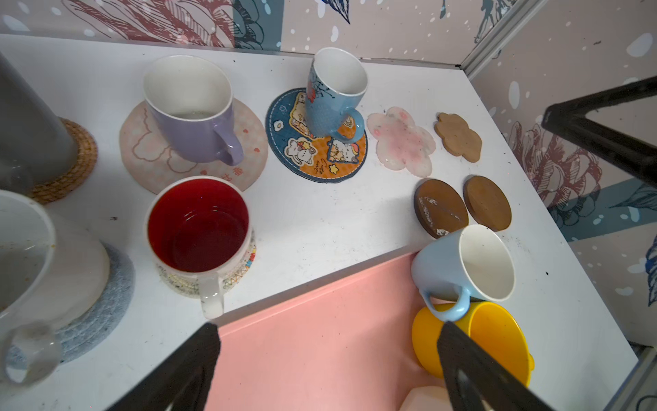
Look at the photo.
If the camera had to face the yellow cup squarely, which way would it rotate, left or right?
Right.

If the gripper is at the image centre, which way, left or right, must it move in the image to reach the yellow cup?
Right.

